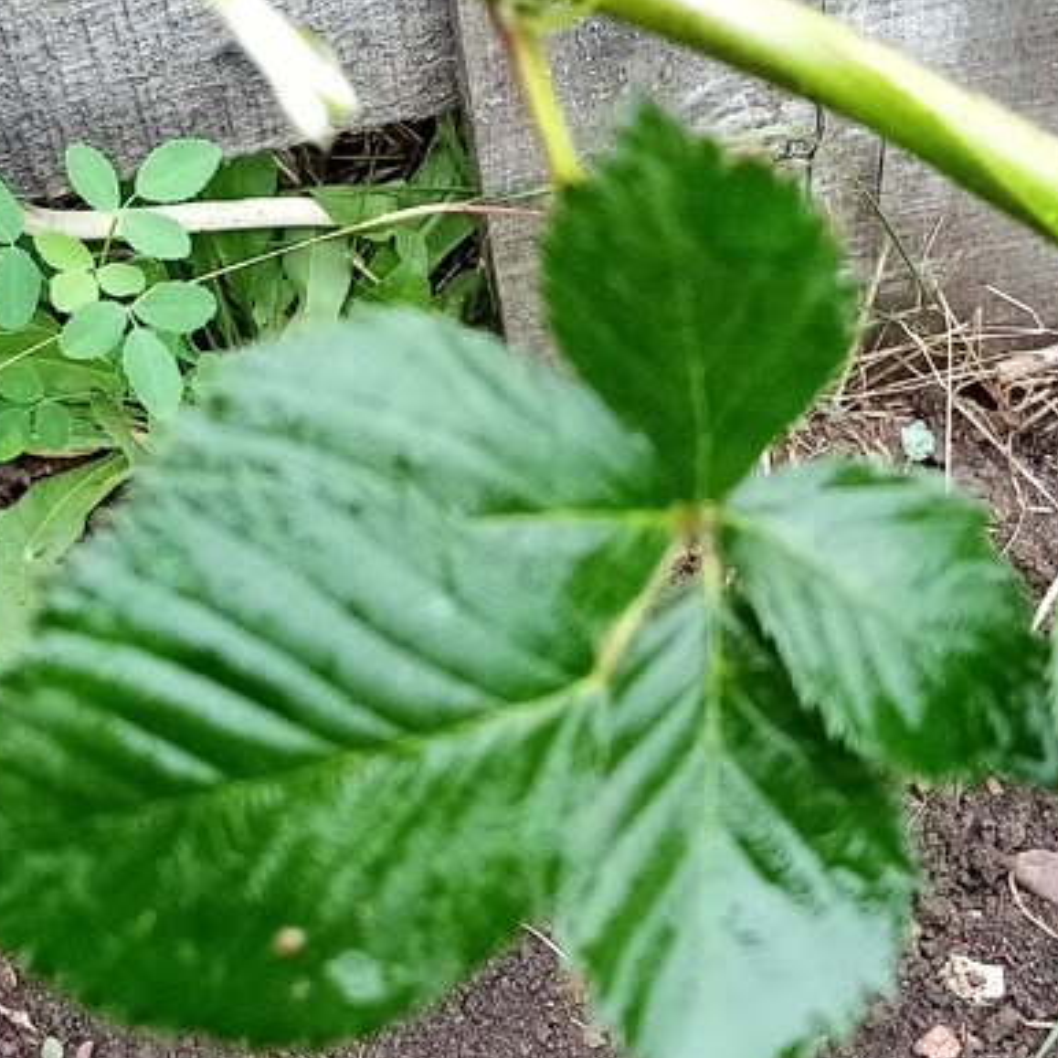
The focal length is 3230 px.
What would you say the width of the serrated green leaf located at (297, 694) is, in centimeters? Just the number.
6.5

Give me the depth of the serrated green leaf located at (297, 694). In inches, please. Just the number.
10.5

